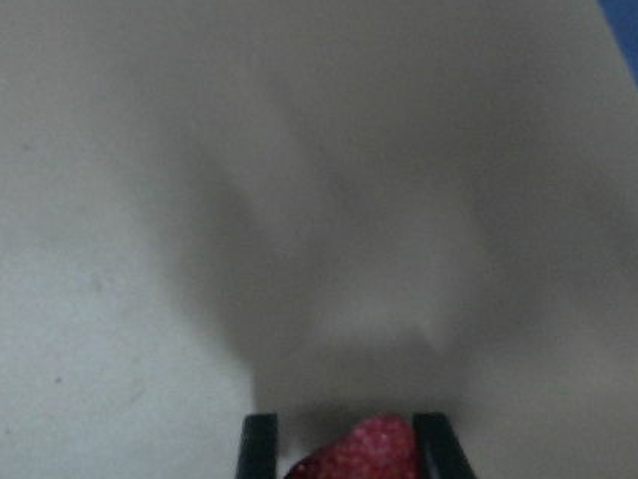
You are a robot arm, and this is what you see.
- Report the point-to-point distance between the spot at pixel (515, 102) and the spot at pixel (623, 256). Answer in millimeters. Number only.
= 42
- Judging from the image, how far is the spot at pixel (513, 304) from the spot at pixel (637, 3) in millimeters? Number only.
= 66
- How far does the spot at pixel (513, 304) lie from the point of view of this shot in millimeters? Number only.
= 156
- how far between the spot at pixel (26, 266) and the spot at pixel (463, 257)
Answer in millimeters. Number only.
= 91
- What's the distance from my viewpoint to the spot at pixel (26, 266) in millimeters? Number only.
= 144
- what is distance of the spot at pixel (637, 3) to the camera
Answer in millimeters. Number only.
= 139
